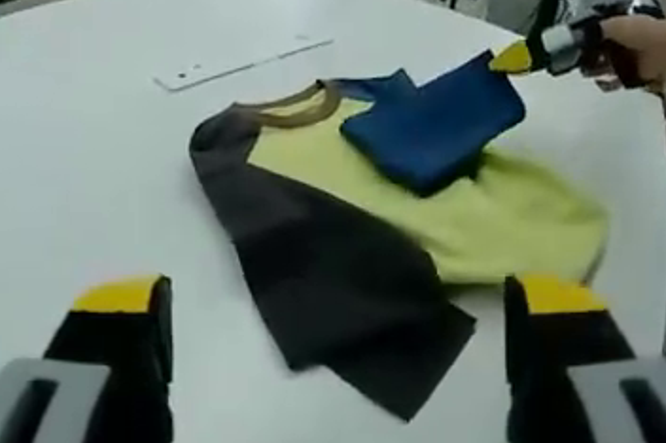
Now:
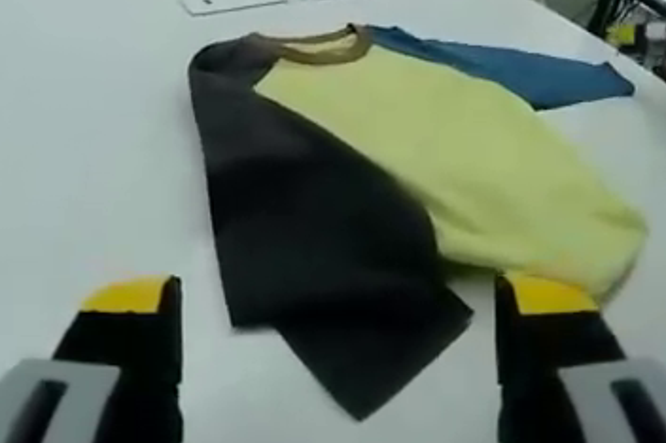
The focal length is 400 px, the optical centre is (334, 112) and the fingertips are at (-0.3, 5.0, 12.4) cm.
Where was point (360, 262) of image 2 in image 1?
[376, 299]
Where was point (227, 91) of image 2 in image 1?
[226, 168]
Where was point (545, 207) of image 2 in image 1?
[521, 221]
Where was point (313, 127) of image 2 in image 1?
[304, 188]
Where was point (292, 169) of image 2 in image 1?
[301, 228]
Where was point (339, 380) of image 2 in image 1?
[381, 391]
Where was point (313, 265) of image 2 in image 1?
[341, 307]
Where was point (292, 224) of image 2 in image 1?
[315, 276]
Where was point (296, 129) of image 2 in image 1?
[292, 193]
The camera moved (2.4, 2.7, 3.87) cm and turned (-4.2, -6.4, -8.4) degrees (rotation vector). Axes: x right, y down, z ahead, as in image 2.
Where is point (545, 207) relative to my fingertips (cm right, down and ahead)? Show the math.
In image 1: (521, 221)
Lens distortion: too large to triangulate
Depth ≈ 24.2 cm
Right of the camera ≈ 14.6 cm
Down from the camera ≈ 6.5 cm
From the fingertips = (right, down, depth) − fingertips = (14.6, 6.5, 24.2) − (-0.3, 5.0, 12.4) = (14.9, 1.5, 11.8) cm
Between the fingers? no
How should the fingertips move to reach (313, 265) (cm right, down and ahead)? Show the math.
In image 1: (341, 307)
Lens distortion: significant, but it mostly cancels in the depth
Without the rotation = (341, 307) rotated by (4.2, 6.4, 8.4) degrees = (359, 275)
Disparity in x = 359 − 313 = 46 px
Pixels from centre = 359 − 334 = 25 px
Depth = (focal length × move right − pixels from centre × move ahead) ÷ disparity = (400 × 2.4 − 25 × 3.87) ÷ 46 = (960 − 96.75) ÷ 46 = 863.25 ÷ 46 = 18.8 cm
Right of the camera ≈ -1.0 cm
Down from the camera ≈ 7.6 cm
From the fingertips = (right, down, depth) − fingertips = (-1.0, 7.6, 18.8) − (-0.3, 5.0, 12.4) = (-0.7, 2.6, 6.4) cm
Between the fingers? no
